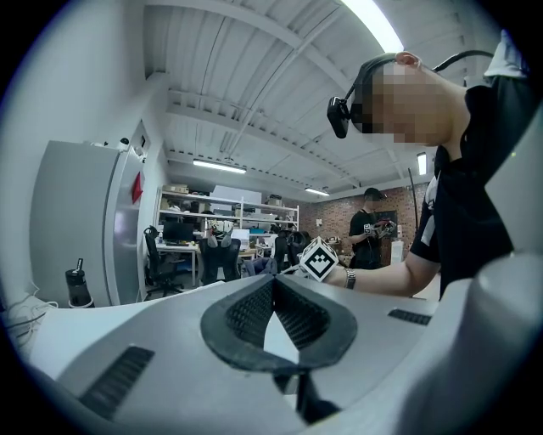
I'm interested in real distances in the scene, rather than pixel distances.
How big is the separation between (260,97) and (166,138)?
227.1 centimetres

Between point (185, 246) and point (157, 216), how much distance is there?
972 millimetres

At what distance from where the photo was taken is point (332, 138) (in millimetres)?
2096

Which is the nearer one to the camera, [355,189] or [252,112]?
[252,112]

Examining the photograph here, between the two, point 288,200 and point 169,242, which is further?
point 288,200

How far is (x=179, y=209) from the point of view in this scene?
253.4 cm

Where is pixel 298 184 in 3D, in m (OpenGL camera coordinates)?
(0.932, 0.957, -4.445)

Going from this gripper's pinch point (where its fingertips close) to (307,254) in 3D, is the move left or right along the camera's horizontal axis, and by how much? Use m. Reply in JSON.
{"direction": "right", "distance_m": 0.072}

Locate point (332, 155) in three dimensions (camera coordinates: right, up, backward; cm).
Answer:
(139.2, 129.2, -267.3)

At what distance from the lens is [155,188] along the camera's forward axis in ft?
6.83

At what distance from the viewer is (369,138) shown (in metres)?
1.89

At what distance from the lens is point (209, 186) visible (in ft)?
12.29

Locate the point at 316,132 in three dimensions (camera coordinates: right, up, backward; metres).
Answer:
(0.783, 1.416, -2.003)

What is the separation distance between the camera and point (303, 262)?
27.0cm

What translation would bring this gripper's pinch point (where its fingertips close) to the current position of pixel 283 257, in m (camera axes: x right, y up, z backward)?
(0.227, -0.866, -2.345)

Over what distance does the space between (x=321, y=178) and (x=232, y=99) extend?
3.41m

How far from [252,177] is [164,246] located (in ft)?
9.65

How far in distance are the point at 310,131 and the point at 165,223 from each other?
3.27 meters

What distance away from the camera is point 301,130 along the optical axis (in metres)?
2.01

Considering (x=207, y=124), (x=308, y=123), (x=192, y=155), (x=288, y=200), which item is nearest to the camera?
(x=207, y=124)

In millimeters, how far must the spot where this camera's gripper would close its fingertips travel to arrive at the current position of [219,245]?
1441

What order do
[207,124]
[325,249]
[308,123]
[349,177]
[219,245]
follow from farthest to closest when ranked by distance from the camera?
1. [349,177]
2. [308,123]
3. [207,124]
4. [219,245]
5. [325,249]

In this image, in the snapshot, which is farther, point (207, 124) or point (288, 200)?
point (288, 200)

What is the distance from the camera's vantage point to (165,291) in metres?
1.42

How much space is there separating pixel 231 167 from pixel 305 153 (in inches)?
64.72

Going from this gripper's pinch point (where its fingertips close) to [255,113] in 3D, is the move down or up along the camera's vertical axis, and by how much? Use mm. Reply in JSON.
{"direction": "up", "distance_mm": 1552}

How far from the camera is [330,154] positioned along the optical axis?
262.5 cm
